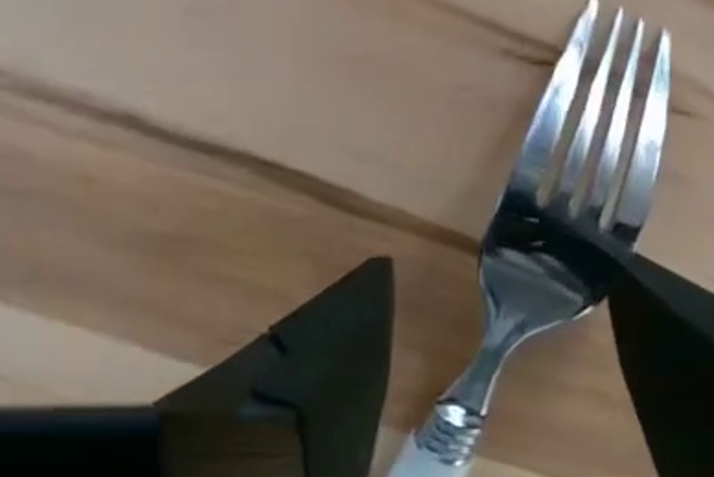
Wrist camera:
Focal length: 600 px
**Depth reading at the white-handled fork at pixel (584, 140) (centimetres)?**
9.5

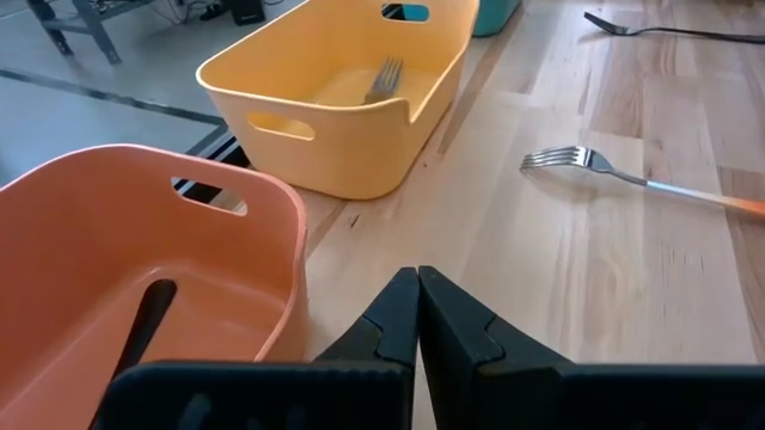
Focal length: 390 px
**Depth reading at the dark fork at pixel (142, 329) (centimetres)?**
20.3

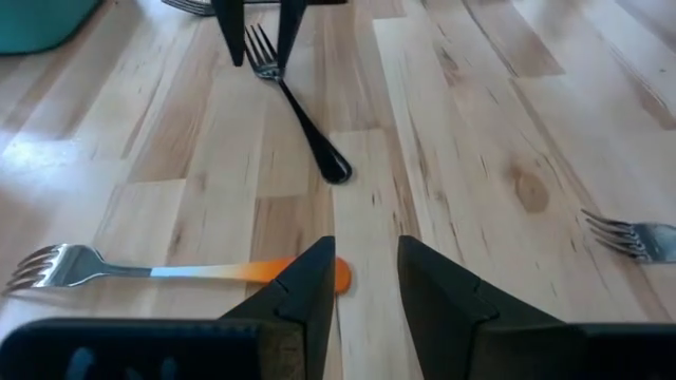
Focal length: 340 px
**Depth reading at the red-handled fork at pixel (157, 271) (centimetres)?**
16.9

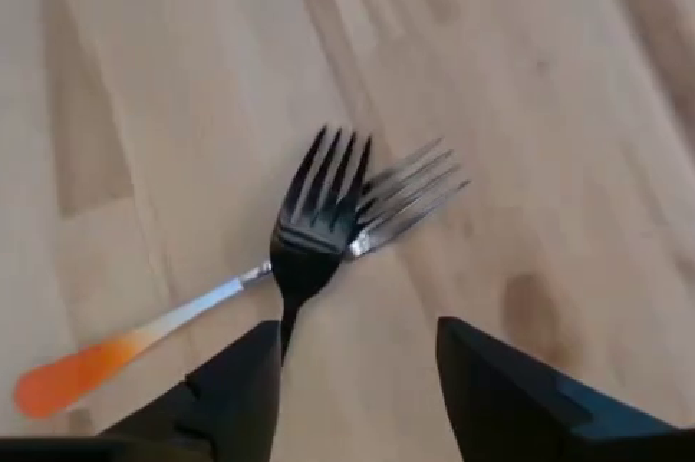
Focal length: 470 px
**Depth reading at the dark fork at pixel (310, 237) (centimetres)?**
14.7

